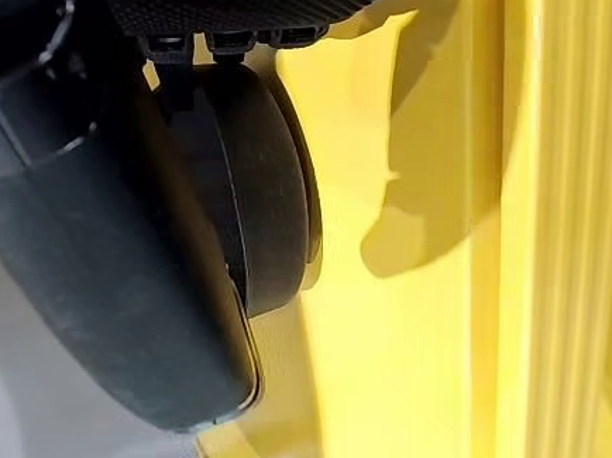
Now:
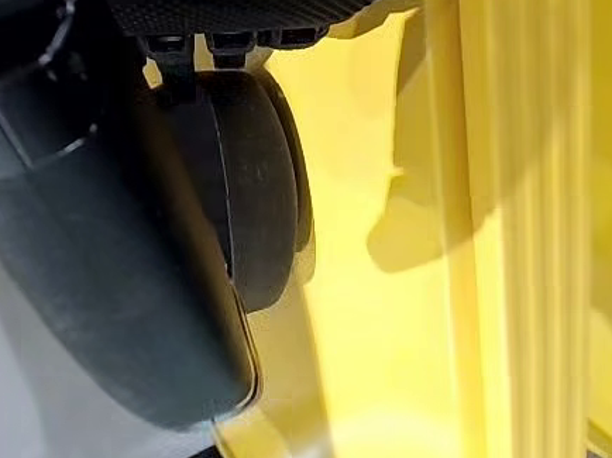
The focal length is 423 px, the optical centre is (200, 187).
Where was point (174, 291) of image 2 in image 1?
on the gripper
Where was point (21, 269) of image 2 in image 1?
on the gripper
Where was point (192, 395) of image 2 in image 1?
on the gripper
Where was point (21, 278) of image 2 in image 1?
on the gripper
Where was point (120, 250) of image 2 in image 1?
on the gripper
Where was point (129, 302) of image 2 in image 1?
on the gripper
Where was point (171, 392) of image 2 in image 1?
on the gripper
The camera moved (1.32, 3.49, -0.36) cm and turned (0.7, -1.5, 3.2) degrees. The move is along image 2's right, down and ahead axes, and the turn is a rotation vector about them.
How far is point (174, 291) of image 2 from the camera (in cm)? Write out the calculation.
Match in image 1: it moves with the camera, so can't triangulate
Depth: about 6.8 cm
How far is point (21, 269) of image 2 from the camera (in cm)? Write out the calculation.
Match in image 1: it moves with the camera, so can't triangulate
Depth: about 6.4 cm
